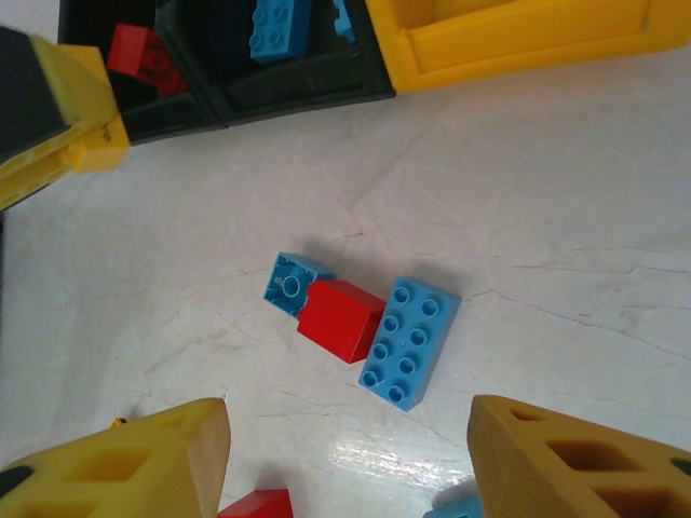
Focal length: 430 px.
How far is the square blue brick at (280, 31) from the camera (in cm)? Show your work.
Actual size ≈ 3.6 cm
Edge pixels: (253, 31), (308, 31)
Size in pixels = 308 - 253 = 55 px
Distance from the camera = focal length · actual size / size in pixels = 430 · 3.6 / 55 = 28.1 cm
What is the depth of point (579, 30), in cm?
16.7
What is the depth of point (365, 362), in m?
0.251
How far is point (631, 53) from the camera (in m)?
0.167
